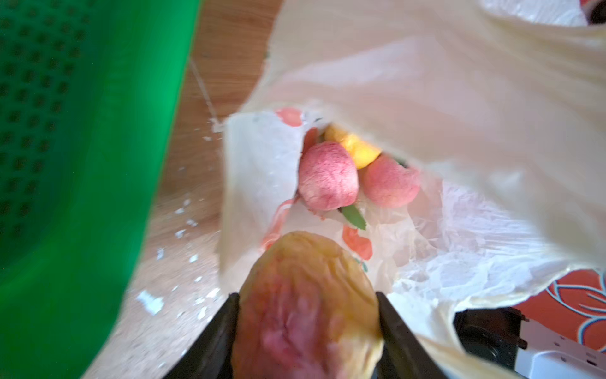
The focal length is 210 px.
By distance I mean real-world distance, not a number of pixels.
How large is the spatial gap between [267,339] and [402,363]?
0.150ft

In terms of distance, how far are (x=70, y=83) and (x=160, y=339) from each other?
0.176 meters

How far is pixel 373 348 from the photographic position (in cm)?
7.7

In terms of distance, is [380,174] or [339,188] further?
[380,174]

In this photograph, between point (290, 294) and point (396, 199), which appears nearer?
point (290, 294)

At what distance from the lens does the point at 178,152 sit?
0.174 metres

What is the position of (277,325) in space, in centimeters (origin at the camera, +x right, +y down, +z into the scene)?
(-1.0, 4.8, 7.6)

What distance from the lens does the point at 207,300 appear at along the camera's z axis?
0.599 feet

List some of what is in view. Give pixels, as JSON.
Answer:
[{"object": "yellow fruit", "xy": [356, 149]}]

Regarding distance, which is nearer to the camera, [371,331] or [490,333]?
[371,331]

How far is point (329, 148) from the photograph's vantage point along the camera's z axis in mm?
204

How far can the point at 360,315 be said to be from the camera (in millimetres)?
79

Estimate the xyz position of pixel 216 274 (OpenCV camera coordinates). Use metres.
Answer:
(-0.080, 0.075, 0.187)

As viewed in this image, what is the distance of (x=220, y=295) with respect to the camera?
0.622 feet

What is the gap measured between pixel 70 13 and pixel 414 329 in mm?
342

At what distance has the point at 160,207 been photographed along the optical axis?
16.4cm

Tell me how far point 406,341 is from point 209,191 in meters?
0.172

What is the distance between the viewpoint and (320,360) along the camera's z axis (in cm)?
7.3
